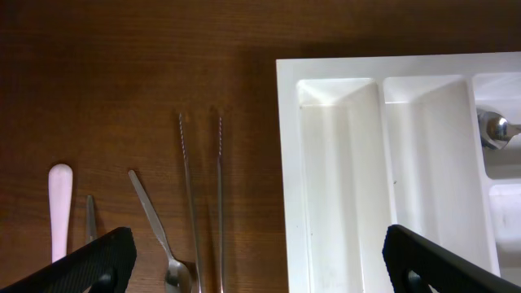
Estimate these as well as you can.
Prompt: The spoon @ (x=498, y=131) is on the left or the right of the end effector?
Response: For the spoon @ (x=498, y=131), it's right.

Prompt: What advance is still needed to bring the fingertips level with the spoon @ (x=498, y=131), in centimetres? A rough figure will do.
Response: 17 centimetres or so.

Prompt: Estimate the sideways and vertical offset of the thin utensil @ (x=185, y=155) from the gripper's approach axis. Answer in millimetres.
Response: Move the gripper 78 millimetres left and 55 millimetres down.

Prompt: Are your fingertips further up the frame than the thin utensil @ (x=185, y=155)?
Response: No.

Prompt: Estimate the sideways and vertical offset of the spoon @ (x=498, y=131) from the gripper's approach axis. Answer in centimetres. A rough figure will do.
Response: To line the gripper up with the spoon @ (x=498, y=131) in its own frame, it should move 24 centimetres right and 3 centimetres down.

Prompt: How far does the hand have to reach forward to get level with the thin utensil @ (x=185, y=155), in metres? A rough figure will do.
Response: 0.17 metres ahead.

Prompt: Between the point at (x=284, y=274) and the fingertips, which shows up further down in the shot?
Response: In the shot, the point at (x=284, y=274) appears further down.

